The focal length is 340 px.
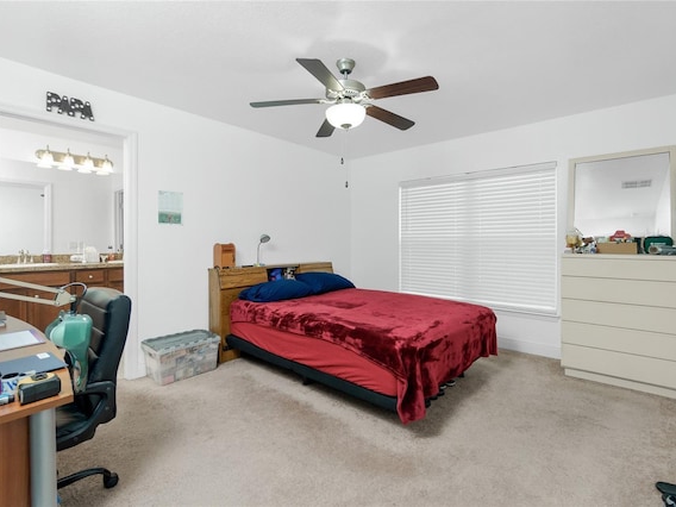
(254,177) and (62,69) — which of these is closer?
(62,69)

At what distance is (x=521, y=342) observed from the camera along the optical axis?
12.0 ft

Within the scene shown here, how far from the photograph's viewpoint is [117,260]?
4.84 meters

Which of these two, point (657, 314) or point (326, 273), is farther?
point (326, 273)

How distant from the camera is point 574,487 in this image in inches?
63.4

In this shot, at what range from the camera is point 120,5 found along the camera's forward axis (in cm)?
193

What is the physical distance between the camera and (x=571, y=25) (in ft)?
6.46

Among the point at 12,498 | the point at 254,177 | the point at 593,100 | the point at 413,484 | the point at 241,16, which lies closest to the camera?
the point at 12,498

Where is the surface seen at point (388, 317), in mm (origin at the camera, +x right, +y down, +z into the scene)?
(409, 507, 2648)

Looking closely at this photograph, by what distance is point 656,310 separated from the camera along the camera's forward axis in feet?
8.18

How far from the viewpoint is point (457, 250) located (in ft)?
13.7

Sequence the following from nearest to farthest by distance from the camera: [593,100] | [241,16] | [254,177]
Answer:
[241,16]
[593,100]
[254,177]

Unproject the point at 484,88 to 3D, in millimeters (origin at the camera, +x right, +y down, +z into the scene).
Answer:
(1253, -1397, 2783)

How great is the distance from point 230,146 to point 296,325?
2.23 meters

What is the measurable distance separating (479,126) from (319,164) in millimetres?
2182

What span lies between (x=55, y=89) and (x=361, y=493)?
3556 mm

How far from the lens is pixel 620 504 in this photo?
1.50 m

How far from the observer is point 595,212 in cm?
313

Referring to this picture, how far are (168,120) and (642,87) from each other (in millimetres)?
4230

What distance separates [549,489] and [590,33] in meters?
2.65

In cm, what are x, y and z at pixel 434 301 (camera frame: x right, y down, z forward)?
(95, 47, 322)

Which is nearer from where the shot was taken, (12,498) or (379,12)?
(12,498)

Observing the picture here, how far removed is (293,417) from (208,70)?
2645 mm
